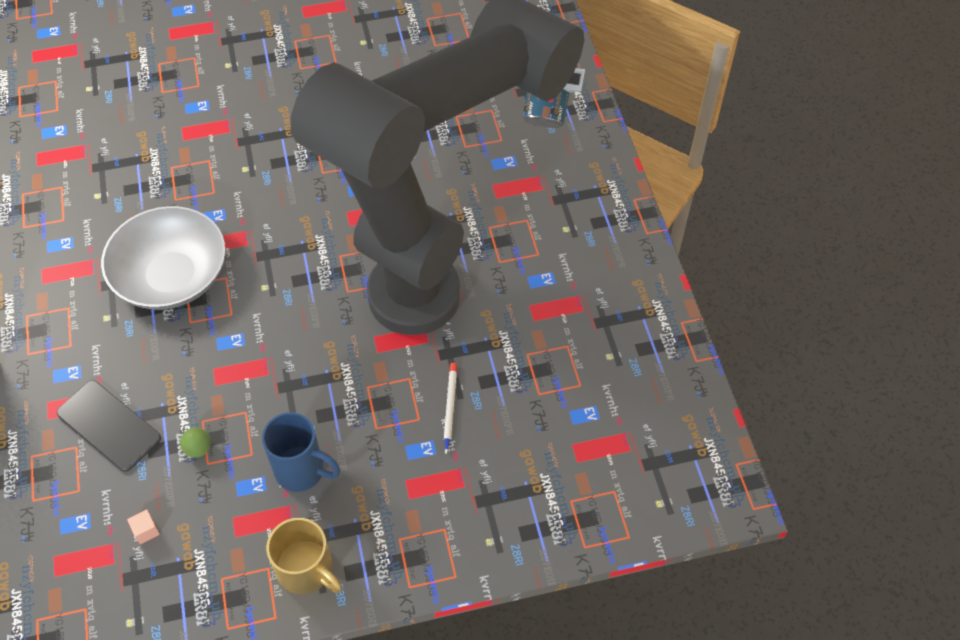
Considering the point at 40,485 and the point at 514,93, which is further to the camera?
the point at 514,93

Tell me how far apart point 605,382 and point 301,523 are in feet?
1.618

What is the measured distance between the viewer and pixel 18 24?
2.115 meters

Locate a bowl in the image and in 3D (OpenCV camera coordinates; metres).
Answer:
(163,257), at (-0.500, -0.099, 1.834)

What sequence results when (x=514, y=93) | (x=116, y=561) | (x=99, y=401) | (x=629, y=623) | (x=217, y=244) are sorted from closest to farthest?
(x=116, y=561)
(x=99, y=401)
(x=217, y=244)
(x=514, y=93)
(x=629, y=623)

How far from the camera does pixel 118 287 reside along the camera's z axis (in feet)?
5.828

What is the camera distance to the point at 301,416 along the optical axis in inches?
61.84

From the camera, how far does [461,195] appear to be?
6.245 feet

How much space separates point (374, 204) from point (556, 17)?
35.2cm

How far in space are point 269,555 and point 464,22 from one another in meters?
1.076

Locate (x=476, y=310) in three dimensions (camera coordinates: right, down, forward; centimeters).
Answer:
(-0.5, -1.5, 178.5)

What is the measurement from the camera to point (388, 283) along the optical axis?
1.723 metres

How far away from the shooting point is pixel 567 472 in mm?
1640

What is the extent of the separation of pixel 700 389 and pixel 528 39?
0.570 m

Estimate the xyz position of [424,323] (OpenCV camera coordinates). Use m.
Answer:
(-0.083, 0.005, 1.735)

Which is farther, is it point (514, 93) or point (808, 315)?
point (808, 315)

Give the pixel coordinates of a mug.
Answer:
(290, 443)

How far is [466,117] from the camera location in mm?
1993

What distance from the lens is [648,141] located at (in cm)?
255.8
